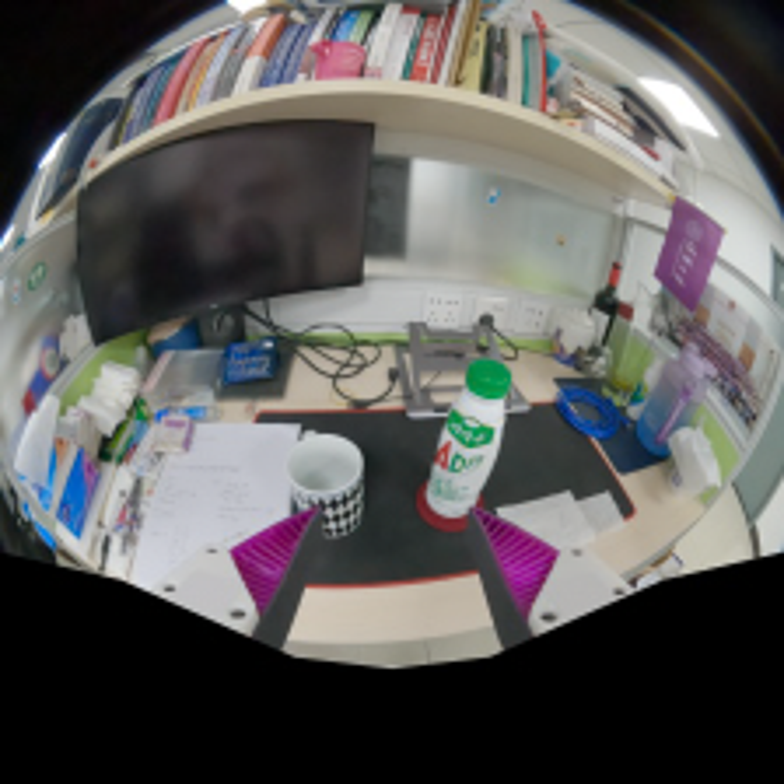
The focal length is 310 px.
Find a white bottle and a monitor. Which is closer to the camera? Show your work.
White bottle: at (470, 442), depth ≈ 27.0 cm
Monitor: at (243, 215), depth ≈ 38.4 cm
Depths: 27.0 < 38.4
Closer to the camera: white bottle
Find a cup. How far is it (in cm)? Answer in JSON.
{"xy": [323, 470], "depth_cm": 34.2}
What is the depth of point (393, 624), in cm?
23.9
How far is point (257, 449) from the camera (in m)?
0.40
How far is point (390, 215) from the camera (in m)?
0.53
